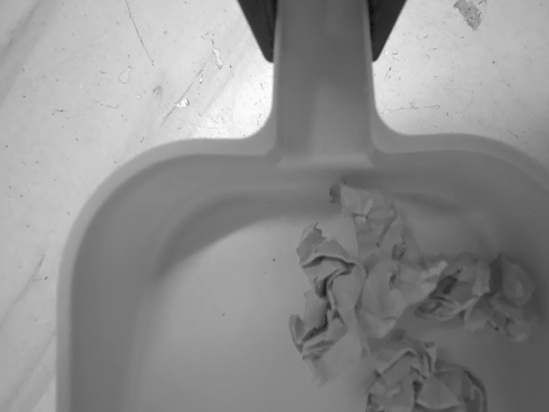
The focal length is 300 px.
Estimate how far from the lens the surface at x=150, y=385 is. 0.105 m.
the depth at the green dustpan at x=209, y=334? 0.104 m.
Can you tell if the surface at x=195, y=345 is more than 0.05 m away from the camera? Yes.
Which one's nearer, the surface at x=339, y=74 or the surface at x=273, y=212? The surface at x=339, y=74.
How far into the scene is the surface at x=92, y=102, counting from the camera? 0.204 m.
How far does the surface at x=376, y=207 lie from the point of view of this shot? 0.088 m.
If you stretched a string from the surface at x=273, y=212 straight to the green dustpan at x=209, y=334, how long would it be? 0.044 m.
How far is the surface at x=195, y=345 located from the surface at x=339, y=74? 0.092 m.
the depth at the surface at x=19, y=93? 0.216 m.
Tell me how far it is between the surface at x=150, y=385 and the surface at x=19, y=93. 0.202 m.
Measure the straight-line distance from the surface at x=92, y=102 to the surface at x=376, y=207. 0.192 m.
